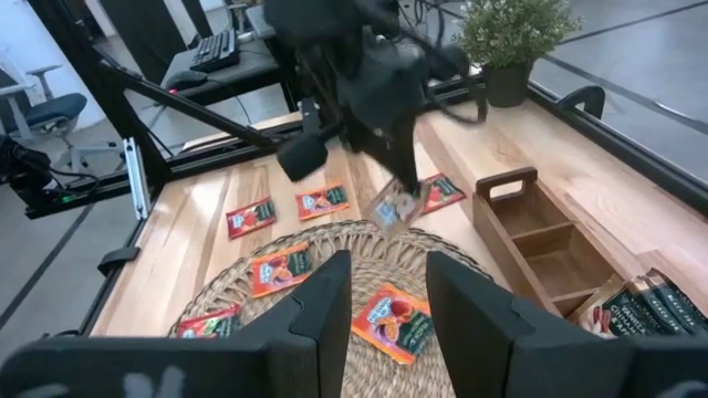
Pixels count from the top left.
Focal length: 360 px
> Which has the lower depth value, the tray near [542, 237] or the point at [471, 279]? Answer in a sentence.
Of the tray near [542, 237] and the point at [471, 279], nearest the camera position is the point at [471, 279].
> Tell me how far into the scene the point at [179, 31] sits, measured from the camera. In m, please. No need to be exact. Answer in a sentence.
The z-distance from the camera to the point at [179, 31] is 3.9 m.
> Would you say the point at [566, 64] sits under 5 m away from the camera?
yes
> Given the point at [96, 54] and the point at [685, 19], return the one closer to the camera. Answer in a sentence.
Of the point at [96, 54] and the point at [685, 19], the camera is closer to the point at [96, 54].
